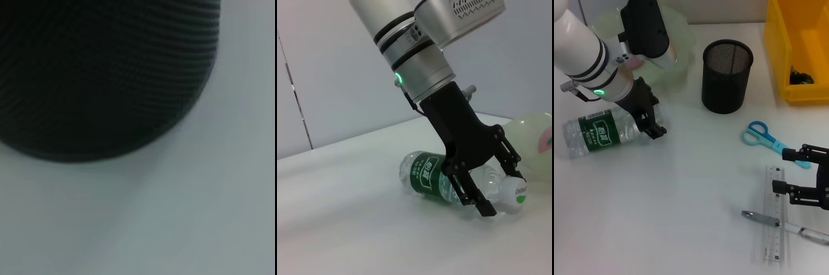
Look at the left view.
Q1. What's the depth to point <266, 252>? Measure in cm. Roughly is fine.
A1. 23 centimetres or so.

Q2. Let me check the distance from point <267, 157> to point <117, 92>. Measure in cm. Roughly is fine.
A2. Roughly 5 centimetres in a straight line.

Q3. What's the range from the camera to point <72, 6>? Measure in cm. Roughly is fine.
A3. 16 centimetres from the camera.

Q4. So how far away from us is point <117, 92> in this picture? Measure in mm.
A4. I'd estimate 207 millimetres.

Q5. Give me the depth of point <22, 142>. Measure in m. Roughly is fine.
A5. Point <22, 142> sits about 0.23 metres away.

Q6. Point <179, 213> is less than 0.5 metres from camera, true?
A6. yes

